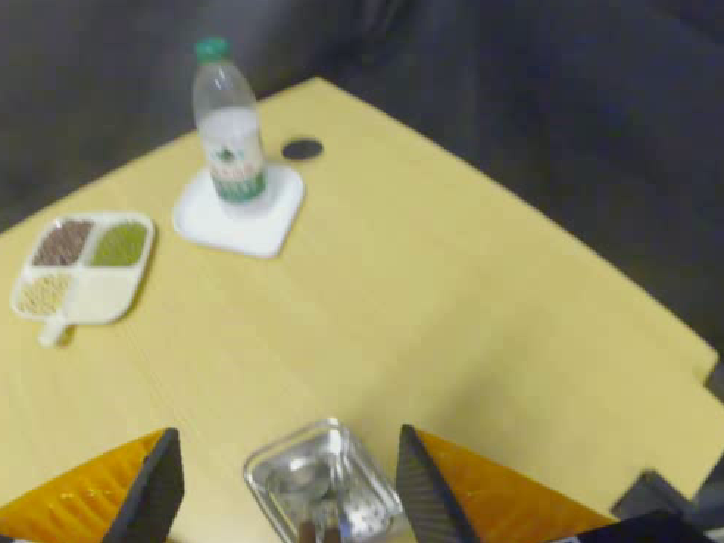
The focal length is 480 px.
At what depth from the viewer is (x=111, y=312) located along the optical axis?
460 mm

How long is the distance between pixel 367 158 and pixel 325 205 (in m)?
0.113

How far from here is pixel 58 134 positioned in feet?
2.048

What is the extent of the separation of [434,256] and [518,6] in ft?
1.848

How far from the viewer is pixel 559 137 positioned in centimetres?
78.6

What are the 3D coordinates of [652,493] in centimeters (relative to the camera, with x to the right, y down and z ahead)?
(24.8, 20.9, 30.5)

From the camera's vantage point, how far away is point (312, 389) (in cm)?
40.7

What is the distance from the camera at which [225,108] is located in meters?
0.461

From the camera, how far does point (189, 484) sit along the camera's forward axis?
1.141 ft

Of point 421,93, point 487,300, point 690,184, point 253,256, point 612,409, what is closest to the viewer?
point 612,409

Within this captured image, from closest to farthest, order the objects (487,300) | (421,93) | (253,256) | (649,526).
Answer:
(649,526)
(487,300)
(253,256)
(421,93)

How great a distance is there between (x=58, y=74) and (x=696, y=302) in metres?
1.120

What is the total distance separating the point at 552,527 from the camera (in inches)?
3.33

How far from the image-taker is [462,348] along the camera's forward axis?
0.425 metres

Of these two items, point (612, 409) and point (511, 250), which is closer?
point (612, 409)

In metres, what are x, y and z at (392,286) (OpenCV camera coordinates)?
(0.030, 0.017, 0.480)

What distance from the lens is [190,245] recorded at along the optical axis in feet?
1.783

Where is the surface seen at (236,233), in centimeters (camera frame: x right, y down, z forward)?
(-14.6, -5.1, 54.5)

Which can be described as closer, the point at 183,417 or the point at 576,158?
the point at 183,417

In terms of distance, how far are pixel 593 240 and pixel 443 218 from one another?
1.548ft

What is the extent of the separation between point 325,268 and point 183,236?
19.0 centimetres

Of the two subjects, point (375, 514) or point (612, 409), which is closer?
point (375, 514)

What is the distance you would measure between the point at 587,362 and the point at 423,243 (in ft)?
0.732
